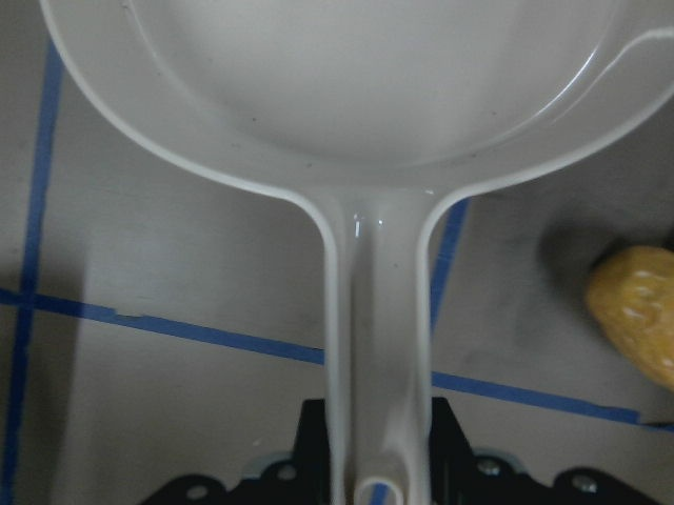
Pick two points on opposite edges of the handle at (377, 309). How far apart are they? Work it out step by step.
Actual size ≈ 7.8 cm
Edges: (377, 196), (377, 483)
Size in pixels = 483 − 196 = 287 px
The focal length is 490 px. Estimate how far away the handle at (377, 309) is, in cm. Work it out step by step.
Distance from the camera = focal length × actual size ÷ size in pixels = 490 × 7.8 ÷ 287 = 13.3 cm
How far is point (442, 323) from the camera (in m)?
0.303
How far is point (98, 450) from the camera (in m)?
0.316
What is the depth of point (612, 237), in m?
0.294
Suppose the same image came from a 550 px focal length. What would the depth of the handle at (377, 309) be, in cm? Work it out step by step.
Distance from the camera = focal length × actual size ÷ size in pixels = 550 × 7.8 ÷ 287 = 14.9 cm
